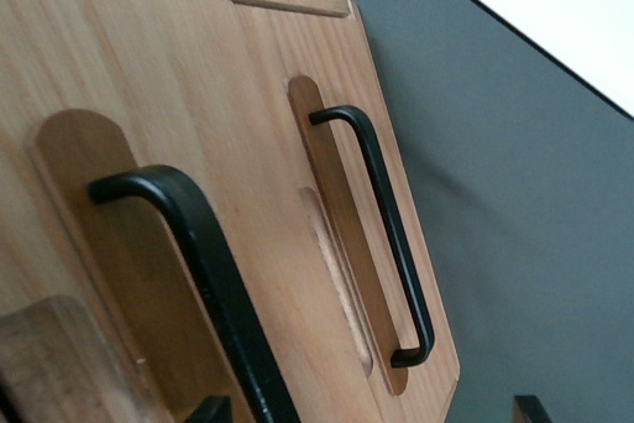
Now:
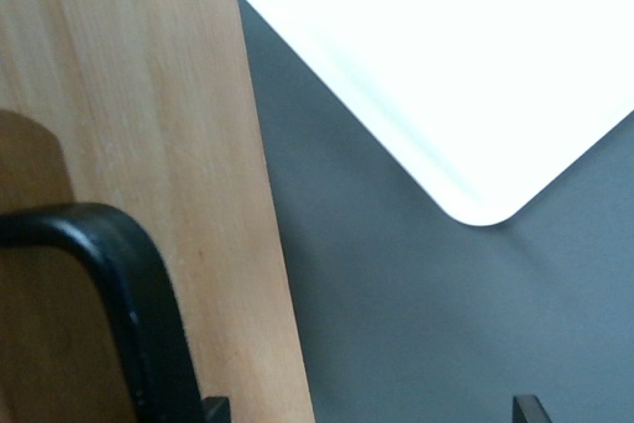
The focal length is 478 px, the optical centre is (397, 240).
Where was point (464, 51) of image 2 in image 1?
out of view
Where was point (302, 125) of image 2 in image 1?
[460, 60]
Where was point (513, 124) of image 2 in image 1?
out of view
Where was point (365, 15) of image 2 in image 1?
out of view
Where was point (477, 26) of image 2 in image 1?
out of view
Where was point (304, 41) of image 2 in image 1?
out of view
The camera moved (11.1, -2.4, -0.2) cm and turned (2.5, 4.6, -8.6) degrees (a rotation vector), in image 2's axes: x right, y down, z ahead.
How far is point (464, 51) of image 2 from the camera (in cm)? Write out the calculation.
In image 1: out of view, so can't triangulate
Depth ≈ 31.3 cm
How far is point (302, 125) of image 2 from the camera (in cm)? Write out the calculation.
In image 1: (460, 60)
Lens distortion: small
With the camera's turn undone = (460, 60) rotated by (-2.5, -4.6, 8.6) degrees = (445, 93)
Shift in x = 445 - 302 = 143 px
Pixels from centre = 445 - 397 = 48 px
Depth = (focal length × move right - pixels from centre × move ahead) / shift = (478 × 11.1 - 48 × (-0.2)) / 143 = (5305.8 - (-9.6)) / 143 = 5315.4 / 143 = 37.2 cm
